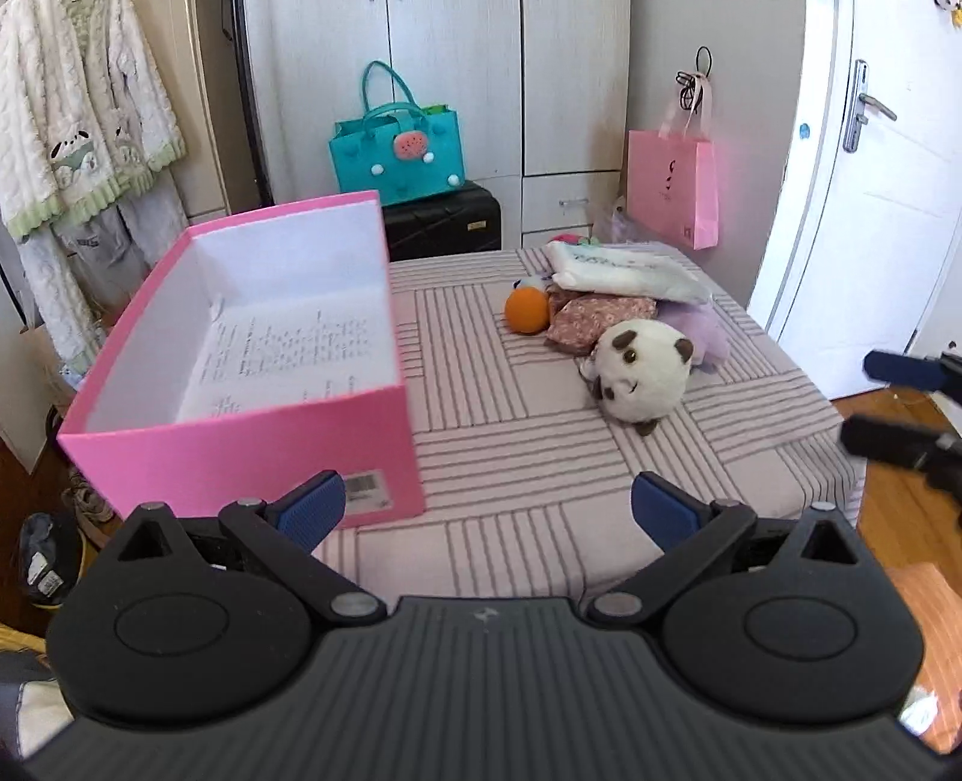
Please work out how wide the orange ball at <526, 307> is. Report lengths in cm. No need to be exact. Number only. 4
What distance separates the white plush toy at <639, 364> from the camera? Report lengths in cm. No need to be exact. Number only. 28
How far back from the lens is the pink box at <248, 372>? Report lengths in cm. No need to be exact. Number only. 36
